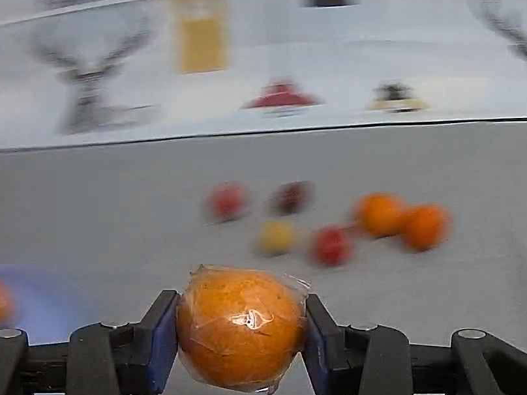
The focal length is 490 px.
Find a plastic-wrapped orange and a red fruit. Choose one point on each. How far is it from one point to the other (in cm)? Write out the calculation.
Plastic-wrapped orange: at (380, 213), depth ≈ 39.1 cm
Red fruit: at (333, 248), depth ≈ 36.9 cm
Gap in the image plane ≈ 5.1 cm
Depth gap = 39.1 − 36.9 = 2.2 cm
Distance = √(gap in the image plane² + depth gap²) = √(5.1² + 2.2²) = 5.6 cm
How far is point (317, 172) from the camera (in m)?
0.477
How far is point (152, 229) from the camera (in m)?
0.436
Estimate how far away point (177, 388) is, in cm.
30.3
